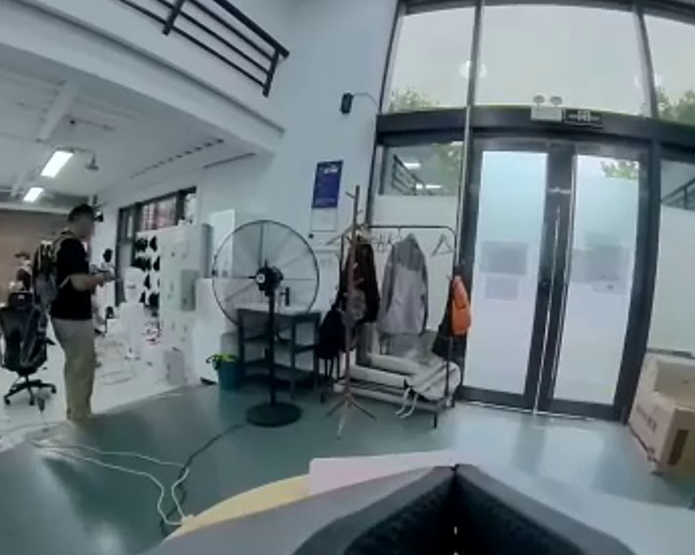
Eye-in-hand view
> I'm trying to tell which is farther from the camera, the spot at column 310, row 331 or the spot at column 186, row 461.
The spot at column 310, row 331
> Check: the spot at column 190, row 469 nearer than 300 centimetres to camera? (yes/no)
Yes
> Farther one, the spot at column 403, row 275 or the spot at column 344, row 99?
The spot at column 344, row 99
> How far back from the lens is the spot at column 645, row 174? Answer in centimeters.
169 centimetres
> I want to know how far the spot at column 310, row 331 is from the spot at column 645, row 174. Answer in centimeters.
326 centimetres
